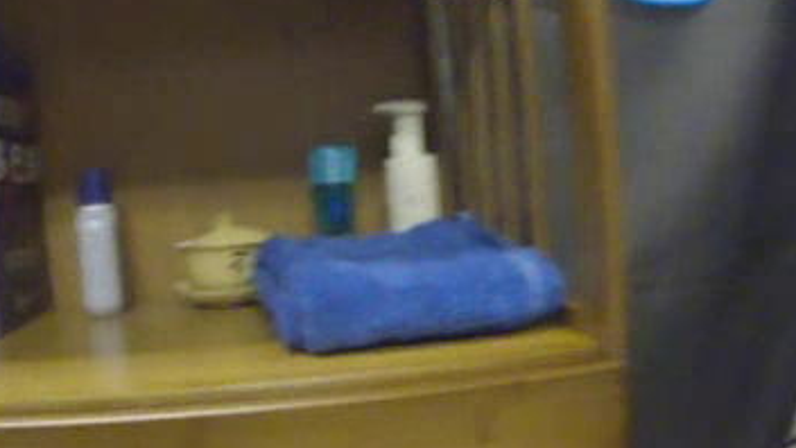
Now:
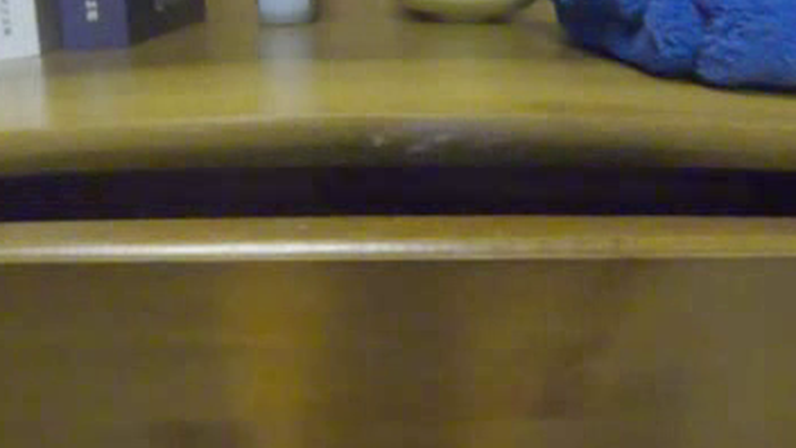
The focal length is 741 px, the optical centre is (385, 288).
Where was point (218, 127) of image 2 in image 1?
[48, 405]
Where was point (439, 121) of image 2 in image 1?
[146, 398]
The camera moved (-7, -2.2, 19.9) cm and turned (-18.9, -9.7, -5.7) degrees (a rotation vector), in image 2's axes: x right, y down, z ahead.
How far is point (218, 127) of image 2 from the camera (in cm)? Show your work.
Same point in image 1: (48, 405)
Lens distortion: too large to triangulate
Estimated depth ≈ 16.9 cm
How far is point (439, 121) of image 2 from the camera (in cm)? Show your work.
Same point in image 1: (146, 398)
Lens distortion: too large to triangulate
Estimated depth ≈ 16.9 cm
